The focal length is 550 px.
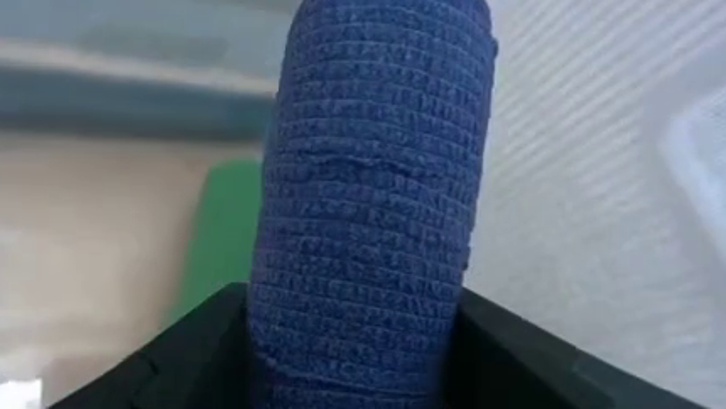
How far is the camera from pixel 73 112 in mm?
227

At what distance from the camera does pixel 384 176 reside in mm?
89

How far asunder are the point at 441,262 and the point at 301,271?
0.02 metres

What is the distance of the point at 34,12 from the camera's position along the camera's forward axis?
24.2 cm

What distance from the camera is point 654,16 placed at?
131 mm

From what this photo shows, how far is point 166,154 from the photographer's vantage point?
0.810 feet

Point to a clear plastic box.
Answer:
[41, 191]

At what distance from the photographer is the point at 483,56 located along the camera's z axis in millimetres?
101

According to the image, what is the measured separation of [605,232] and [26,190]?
201 mm

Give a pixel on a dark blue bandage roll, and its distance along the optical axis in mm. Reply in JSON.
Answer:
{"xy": [368, 240], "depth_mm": 89}

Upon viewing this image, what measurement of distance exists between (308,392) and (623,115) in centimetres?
10.1

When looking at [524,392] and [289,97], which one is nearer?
[524,392]

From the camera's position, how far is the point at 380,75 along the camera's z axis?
9.1cm

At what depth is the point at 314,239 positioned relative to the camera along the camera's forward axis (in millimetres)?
90

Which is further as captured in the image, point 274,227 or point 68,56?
point 68,56

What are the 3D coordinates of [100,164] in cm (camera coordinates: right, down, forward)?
(-11.3, -1.7, 22.4)

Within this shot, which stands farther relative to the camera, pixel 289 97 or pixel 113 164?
pixel 113 164

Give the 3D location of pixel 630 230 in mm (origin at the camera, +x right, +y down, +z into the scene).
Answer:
(63, 6, 139)

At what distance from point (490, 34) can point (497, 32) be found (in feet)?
0.21
